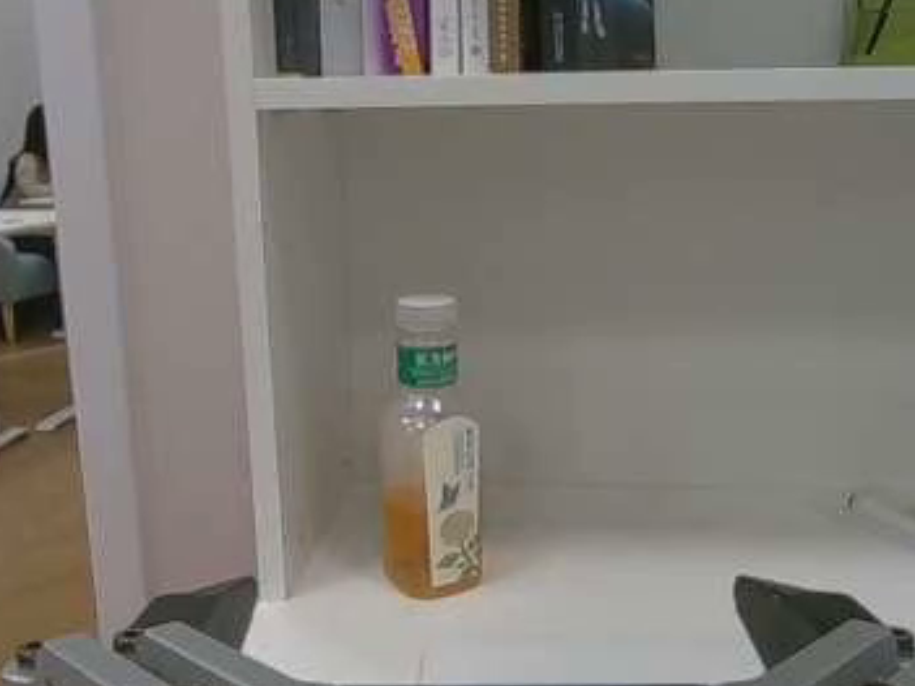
Could you tell me how long the bottle @ 431,444 is in the real world?
=> Approx. 8.0 inches
Guess how far the bottle @ 431,444 is from the lens.
=> Approx. 26.5 inches
